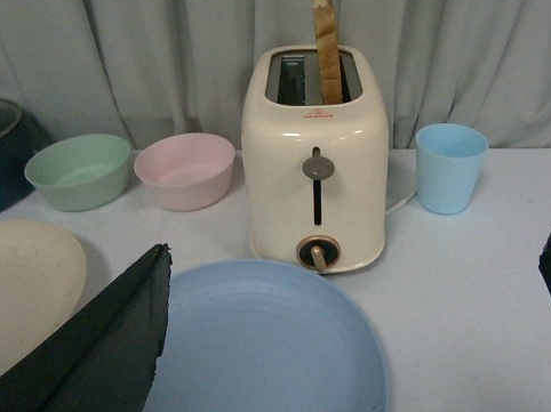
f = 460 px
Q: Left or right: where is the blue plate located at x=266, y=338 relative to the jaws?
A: Pretty sure it's left.
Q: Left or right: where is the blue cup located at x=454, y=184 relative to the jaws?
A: Pretty sure it's right.
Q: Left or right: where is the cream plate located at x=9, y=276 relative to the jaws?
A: Pretty sure it's left.
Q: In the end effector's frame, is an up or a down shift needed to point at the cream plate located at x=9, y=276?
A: It's down.
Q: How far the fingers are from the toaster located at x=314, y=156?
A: approx 24.7 cm
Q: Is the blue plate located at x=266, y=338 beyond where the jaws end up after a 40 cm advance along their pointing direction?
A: No
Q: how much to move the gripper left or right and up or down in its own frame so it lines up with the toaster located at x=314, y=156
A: In gripper coordinates, pointing the fingers straight at the toaster located at x=314, y=156 calls for a shift of 0.2 cm right and 11.2 cm down.
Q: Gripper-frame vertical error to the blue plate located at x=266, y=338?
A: It's 25.2 cm down.
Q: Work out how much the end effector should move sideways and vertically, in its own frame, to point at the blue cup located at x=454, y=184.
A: It's 15.2 cm right and 20.5 cm down in the gripper's frame.
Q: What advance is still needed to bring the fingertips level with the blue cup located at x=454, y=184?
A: 31.7 cm ahead.
